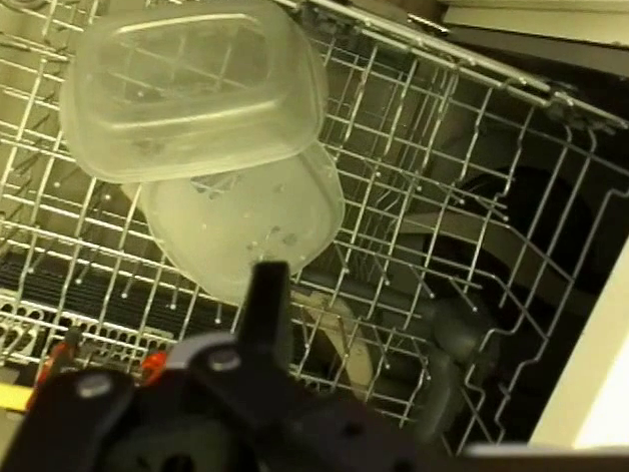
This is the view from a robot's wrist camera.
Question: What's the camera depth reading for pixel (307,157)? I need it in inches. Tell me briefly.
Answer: Around 25 inches.

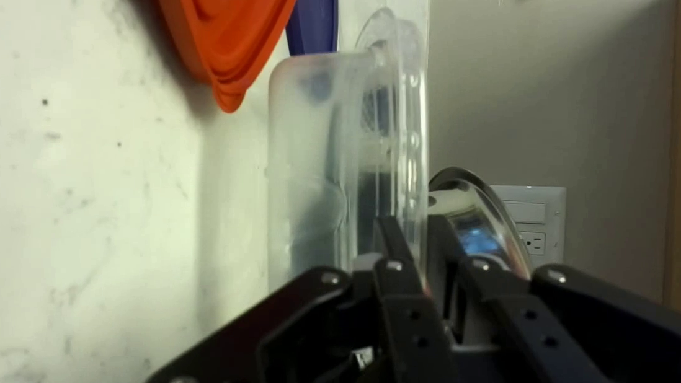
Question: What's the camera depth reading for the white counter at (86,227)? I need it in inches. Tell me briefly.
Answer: Around 5 inches.

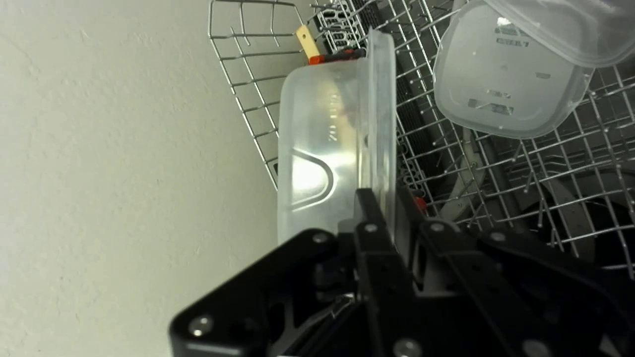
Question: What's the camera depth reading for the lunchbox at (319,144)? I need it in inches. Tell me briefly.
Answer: Around 7 inches.

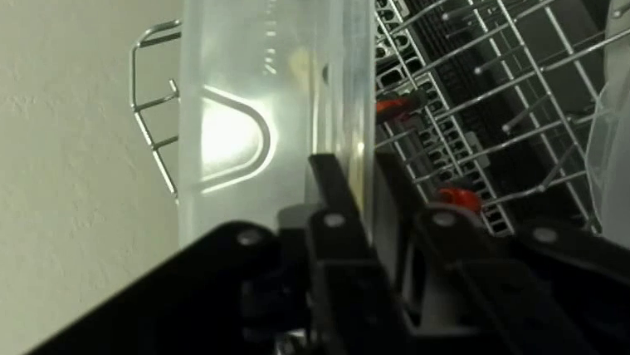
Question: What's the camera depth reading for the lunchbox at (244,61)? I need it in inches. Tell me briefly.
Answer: Around 7 inches.

